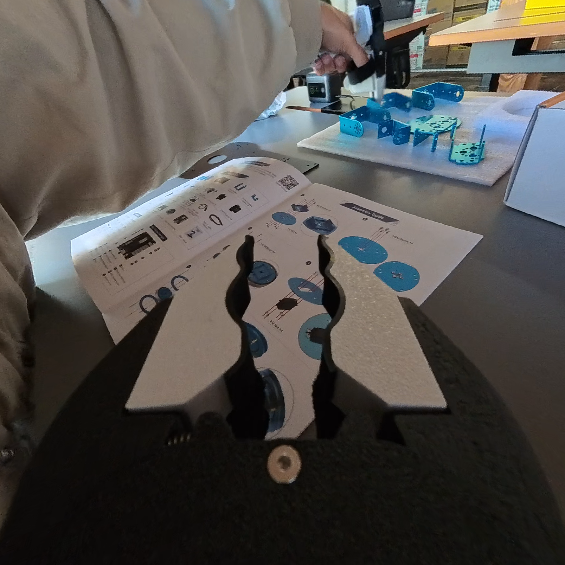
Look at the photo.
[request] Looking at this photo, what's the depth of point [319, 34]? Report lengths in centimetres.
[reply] approximately 38.8 centimetres
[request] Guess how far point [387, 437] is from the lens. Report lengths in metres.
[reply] approximately 0.066 metres
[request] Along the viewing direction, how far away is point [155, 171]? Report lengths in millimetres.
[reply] approximately 297 millimetres
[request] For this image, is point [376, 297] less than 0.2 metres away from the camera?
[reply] yes
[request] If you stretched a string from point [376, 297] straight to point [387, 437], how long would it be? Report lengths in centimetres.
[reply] approximately 4.2 centimetres
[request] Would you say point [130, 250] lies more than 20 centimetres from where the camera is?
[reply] yes
